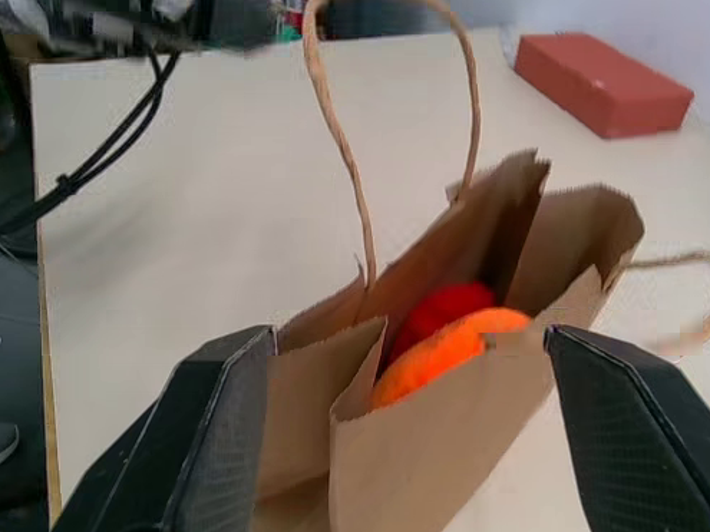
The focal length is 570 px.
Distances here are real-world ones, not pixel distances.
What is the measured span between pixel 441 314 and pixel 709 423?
20.7cm

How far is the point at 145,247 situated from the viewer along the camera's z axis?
45.1 centimetres

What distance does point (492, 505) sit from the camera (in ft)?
0.999

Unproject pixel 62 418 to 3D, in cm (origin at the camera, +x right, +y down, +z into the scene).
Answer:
(-17.3, 9.0, 33.5)

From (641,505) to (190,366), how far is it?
60 mm

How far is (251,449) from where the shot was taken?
0.271ft

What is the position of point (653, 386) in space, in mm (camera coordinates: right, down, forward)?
(38, 16, 71)

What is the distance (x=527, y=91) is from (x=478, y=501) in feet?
2.025

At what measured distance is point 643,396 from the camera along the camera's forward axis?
6.9 centimetres

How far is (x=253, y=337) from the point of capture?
0.093 m

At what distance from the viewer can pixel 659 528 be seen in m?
0.063

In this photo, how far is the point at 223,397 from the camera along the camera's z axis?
0.072 metres

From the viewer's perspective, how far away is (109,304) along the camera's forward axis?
1.331ft

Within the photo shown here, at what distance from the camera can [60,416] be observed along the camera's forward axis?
33.6 cm

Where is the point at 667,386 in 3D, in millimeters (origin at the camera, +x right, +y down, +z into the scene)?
(40, 16, 71)
